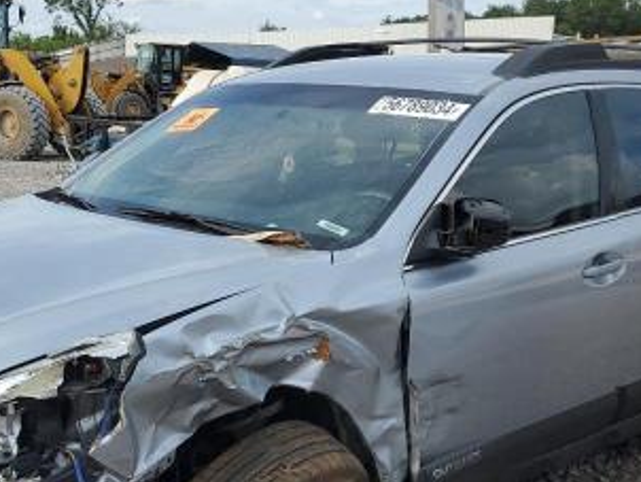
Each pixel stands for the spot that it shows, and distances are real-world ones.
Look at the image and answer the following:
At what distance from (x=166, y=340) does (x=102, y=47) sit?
46.3 metres

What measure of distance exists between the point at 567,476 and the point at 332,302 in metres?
2.01

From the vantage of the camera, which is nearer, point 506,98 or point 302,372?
point 302,372

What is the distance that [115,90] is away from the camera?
21.6 meters

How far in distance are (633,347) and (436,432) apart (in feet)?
3.64

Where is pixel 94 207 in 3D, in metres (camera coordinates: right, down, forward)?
(-0.78, -0.12, 3.68)

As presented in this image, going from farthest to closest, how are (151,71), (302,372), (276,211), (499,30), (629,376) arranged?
(499,30), (151,71), (629,376), (276,211), (302,372)

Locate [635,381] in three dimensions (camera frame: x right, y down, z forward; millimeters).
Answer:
(1167, 522, 4005)

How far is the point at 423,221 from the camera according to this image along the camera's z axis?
321 centimetres

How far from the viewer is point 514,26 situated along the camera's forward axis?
46.1 m

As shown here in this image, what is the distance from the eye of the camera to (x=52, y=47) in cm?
6317

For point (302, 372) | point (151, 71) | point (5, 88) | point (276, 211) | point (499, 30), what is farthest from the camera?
point (499, 30)

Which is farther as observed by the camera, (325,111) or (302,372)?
(325,111)

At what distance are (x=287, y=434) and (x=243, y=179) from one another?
107cm

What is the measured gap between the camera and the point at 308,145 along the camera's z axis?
363 cm

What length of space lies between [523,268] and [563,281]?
209 mm

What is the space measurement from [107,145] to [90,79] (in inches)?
653

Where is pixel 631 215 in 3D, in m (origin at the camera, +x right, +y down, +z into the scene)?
(1.12, -0.09, 3.95)

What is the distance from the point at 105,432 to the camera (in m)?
2.38

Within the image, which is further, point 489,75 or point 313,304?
point 489,75

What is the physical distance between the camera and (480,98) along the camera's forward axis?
140 inches

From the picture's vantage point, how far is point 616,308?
12.5ft

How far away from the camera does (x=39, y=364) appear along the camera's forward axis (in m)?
2.37
